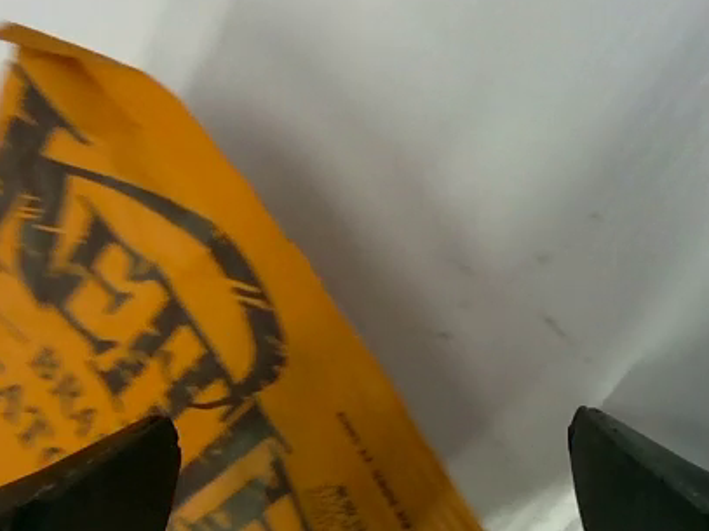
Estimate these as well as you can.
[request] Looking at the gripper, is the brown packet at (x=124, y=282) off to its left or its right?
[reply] left
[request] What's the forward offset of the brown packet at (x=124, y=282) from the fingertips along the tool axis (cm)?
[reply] 3.5 centimetres
